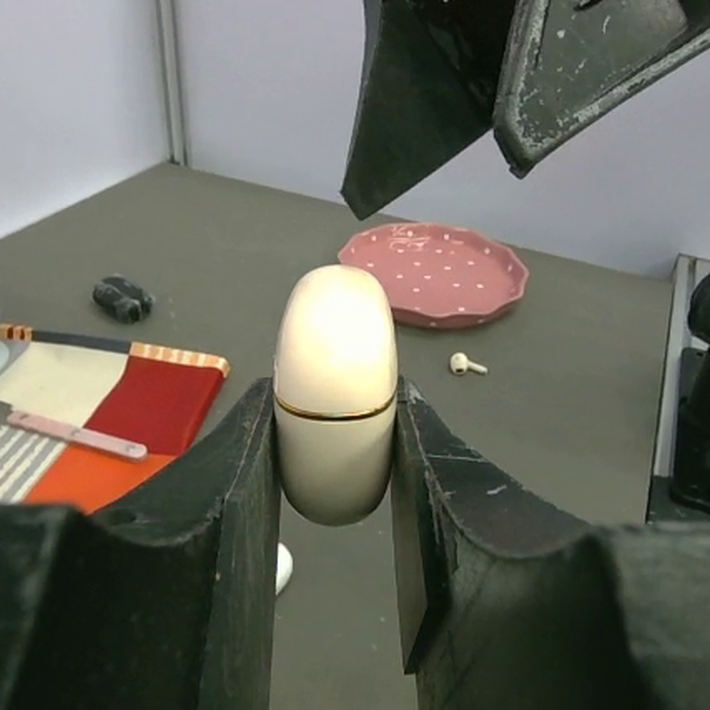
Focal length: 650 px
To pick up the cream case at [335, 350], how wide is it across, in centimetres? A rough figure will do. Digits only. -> 2
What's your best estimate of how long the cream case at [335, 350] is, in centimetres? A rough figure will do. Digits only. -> 5
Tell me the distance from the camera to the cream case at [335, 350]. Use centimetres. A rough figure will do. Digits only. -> 11
